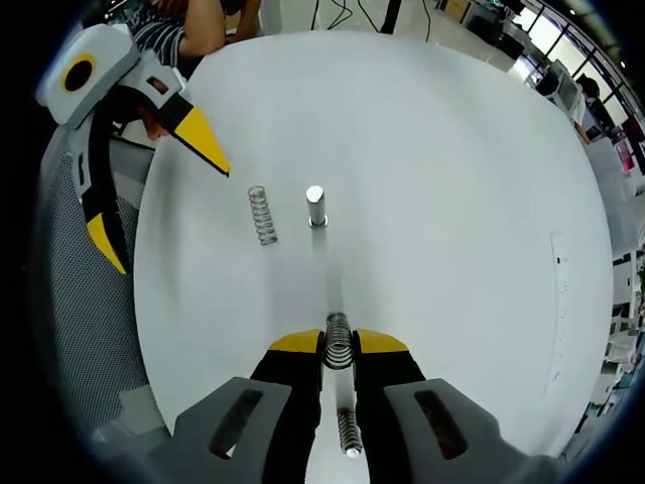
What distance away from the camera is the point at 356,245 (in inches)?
7.05

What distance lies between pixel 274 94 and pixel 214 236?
0.189 meters

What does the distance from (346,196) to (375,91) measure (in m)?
0.163

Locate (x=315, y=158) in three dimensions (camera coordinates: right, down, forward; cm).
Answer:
(-1.4, -7.8, 19.7)

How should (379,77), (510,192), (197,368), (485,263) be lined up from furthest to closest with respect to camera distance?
(379,77) → (510,192) → (485,263) → (197,368)

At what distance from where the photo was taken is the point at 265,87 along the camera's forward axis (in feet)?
0.730

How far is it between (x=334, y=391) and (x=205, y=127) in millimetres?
218

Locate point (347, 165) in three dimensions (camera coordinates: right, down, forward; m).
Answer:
(0.016, -0.070, 0.196)

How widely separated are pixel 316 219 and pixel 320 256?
33 mm

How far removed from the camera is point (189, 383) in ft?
0.468

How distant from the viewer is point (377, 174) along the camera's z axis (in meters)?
0.195

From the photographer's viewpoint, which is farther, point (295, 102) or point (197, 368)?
point (295, 102)

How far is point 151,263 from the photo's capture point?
168 mm

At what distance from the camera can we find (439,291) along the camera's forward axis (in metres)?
0.171

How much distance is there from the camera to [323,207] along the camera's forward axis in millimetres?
139

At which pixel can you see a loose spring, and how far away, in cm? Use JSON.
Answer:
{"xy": [263, 214], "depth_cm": 18.3}

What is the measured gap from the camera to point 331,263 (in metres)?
0.175

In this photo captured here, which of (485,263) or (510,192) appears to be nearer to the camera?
(485,263)
